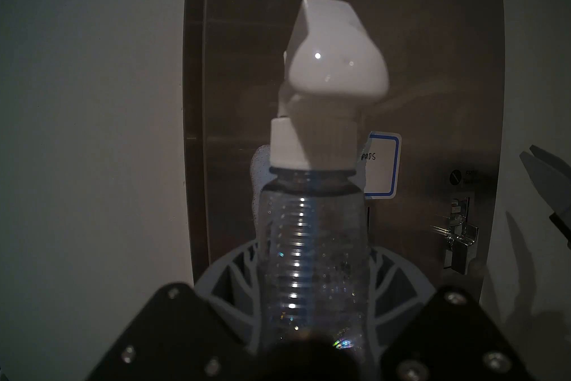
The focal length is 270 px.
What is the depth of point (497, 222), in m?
0.371
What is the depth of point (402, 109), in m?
0.238
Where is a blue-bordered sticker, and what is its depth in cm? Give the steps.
Pixel: (382, 150)
Edge pixels: (375, 199), (383, 132)
Size in pixels = sqrt((383 - 375)^2 + (199 - 132)^2) = 67 px
Physical size: about 5.9 cm
Distance from the camera = focal length * physical size / size in pixels = 270 * 5.9 / 67 = 23.8 cm
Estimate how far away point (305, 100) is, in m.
0.086
